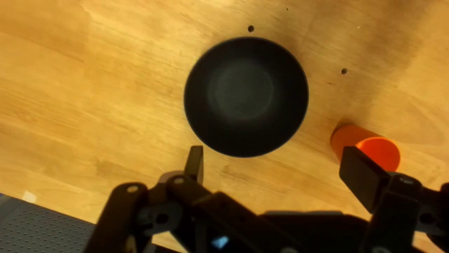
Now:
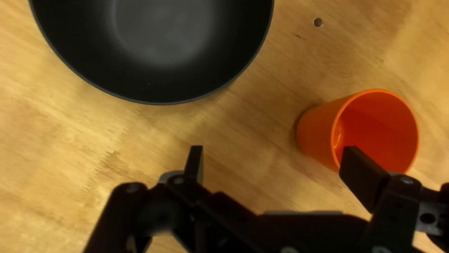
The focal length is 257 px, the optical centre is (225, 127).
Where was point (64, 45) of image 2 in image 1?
[204, 134]
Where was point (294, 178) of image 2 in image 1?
[332, 167]
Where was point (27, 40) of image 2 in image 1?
[175, 118]
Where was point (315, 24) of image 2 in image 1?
[342, 73]
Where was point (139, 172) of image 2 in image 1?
[241, 173]
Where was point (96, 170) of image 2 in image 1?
[219, 175]
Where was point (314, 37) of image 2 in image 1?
[342, 81]
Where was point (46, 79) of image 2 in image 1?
[188, 135]
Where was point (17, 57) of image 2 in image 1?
[172, 127]
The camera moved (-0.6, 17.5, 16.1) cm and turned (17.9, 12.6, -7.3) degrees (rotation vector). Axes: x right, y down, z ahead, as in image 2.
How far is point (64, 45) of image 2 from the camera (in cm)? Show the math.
Match in image 1: (204, 134)
Lens distortion: small
Without the rotation = (204, 134) rotated by (-17.9, -12.6, 7.3) degrees = (135, 213)
Parallax in y = 213 - 45 = 168 px
Pixels from centre = 213 - 127 = 86 px
Depth = (focal length * move down - pixels from centre * move ahead) / parallax = (257 * 17.5 - 86 * 16.1) / 168 = (4497.5 - 1384.6) / 168 = 3112.9 / 168 = 18.5 cm
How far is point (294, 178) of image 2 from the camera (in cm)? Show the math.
Match in image 1: (332, 167)
Lens distortion: small
Without the rotation = (332, 167) rotated by (-17.9, -12.6, 7.3) degrees = (267, 262)
Parallax in y = 262 - 178 = 84 px
Pixels from centre = 262 - 127 = 135 px
Depth = (focal length * move down - pixels from centre * move ahead) / parallax = (257 * 17.5 - 135 * 16.1) / 84 = (4497.5 - 2173.5) / 84 = 2324 / 84 = 27.7 cm
